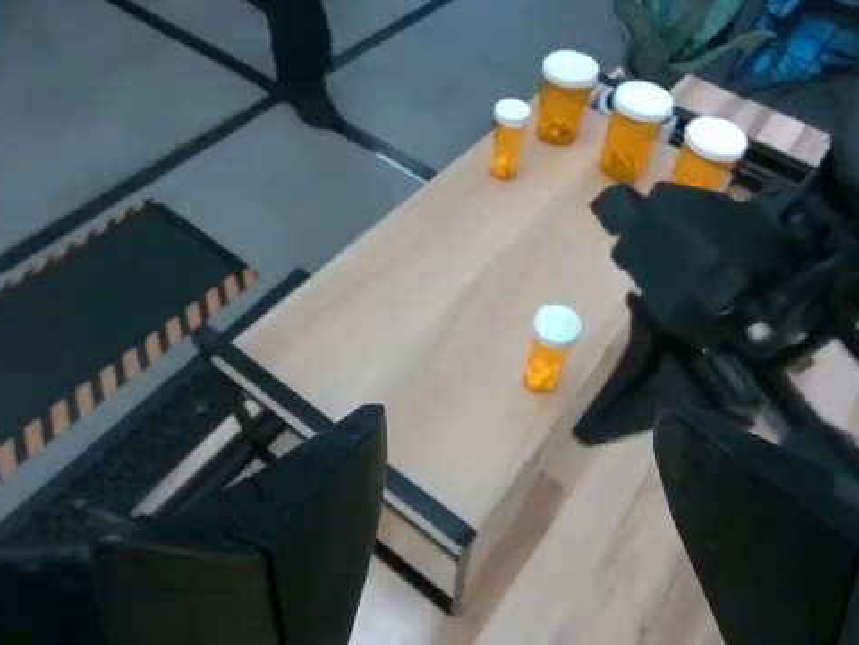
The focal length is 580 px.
Measuring distance in pixels from the image's bottom edge, which of the white cap @ x=571, y=68 or the orange medicine bottle @ x=555, y=321 is closer?
(1) the white cap (2) the orange medicine bottle
2
Printing this photo line by line beginning at the top, would the white cap @ x=571, y=68 start printing later than the orange medicine bottle @ x=555, y=321?
(1) no (2) yes
1
